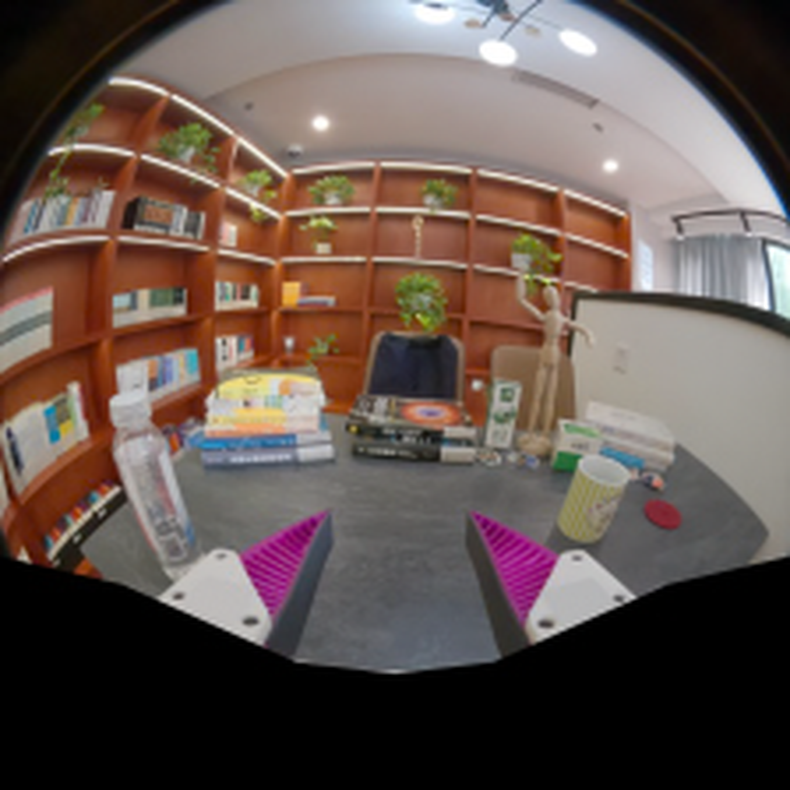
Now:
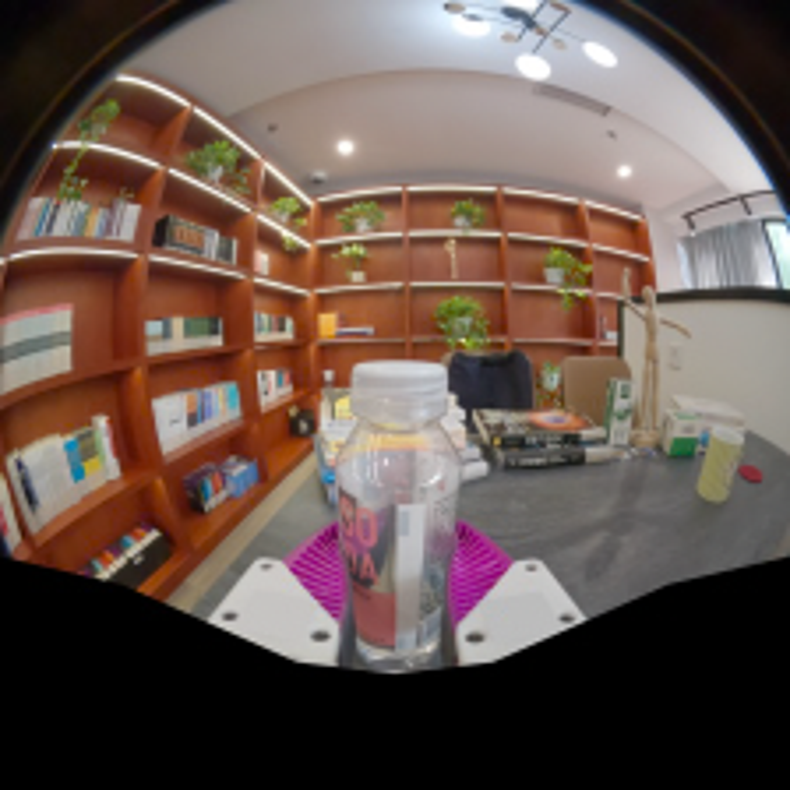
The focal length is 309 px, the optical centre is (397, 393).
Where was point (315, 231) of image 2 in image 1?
[287, 201]
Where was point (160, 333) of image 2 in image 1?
[128, 305]
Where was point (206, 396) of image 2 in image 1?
[167, 362]
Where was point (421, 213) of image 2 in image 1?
[392, 189]
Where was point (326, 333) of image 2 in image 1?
[289, 301]
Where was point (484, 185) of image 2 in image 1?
[459, 165]
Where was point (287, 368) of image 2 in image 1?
[249, 334]
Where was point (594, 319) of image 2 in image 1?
hidden
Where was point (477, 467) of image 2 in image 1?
[322, 450]
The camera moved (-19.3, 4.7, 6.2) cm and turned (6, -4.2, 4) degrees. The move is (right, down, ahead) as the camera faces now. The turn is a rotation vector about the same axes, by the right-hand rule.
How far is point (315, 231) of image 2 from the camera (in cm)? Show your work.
In image 1: (287, 201)
Lens distortion: too large to triangulate
Depth by eye: about 241.2 cm
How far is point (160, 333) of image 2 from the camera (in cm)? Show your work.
In image 1: (128, 305)
Lens distortion: too large to triangulate
Depth by eye: about 109.5 cm
